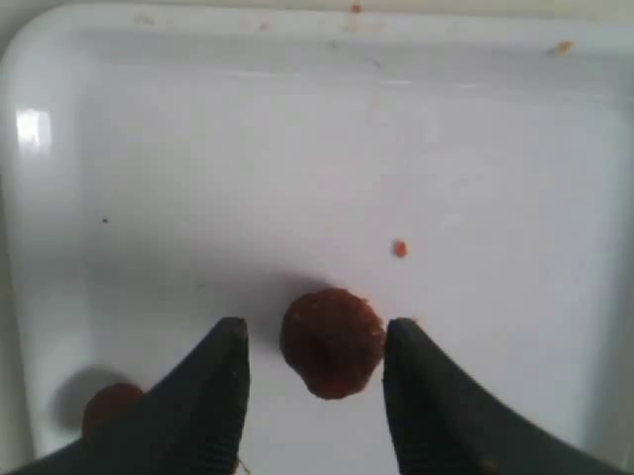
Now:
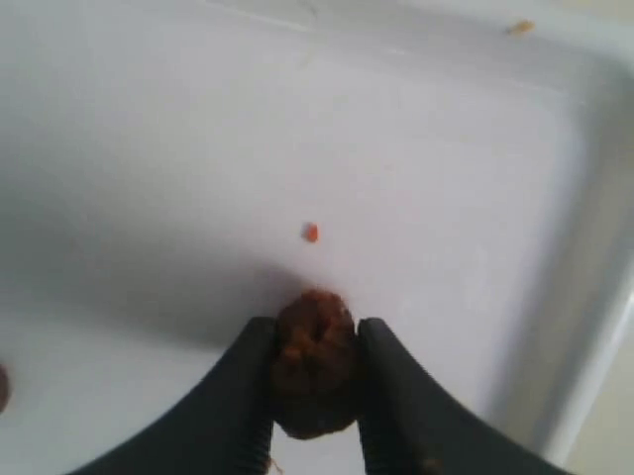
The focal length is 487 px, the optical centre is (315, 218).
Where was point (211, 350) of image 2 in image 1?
hidden
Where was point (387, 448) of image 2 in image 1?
on the gripper
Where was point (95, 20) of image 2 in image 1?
[191, 104]
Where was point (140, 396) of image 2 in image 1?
[262, 408]
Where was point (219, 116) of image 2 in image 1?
[297, 162]
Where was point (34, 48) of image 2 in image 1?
[147, 134]
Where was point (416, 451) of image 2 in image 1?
on the gripper
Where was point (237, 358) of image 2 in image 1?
on the gripper
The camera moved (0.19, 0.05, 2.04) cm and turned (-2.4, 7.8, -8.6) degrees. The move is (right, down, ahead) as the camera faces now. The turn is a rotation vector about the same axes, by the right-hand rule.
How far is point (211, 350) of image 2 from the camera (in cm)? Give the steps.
In image 1: hidden, so can't triangulate
Depth ≈ 13.7 cm
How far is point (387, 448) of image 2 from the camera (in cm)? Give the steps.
In image 1: it moves with the camera, so can't triangulate
Depth ≈ 8.3 cm
